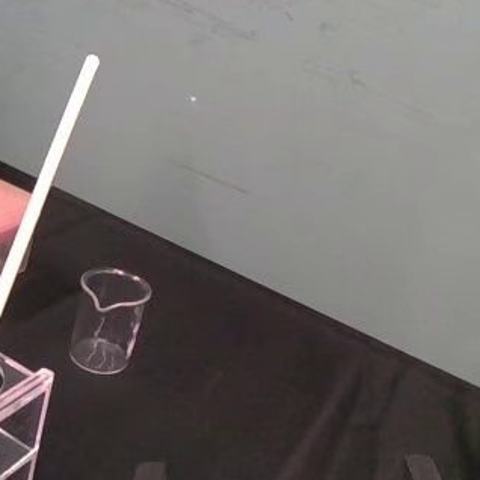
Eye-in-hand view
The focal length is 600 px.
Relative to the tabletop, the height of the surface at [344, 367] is 0.0 centimeters.
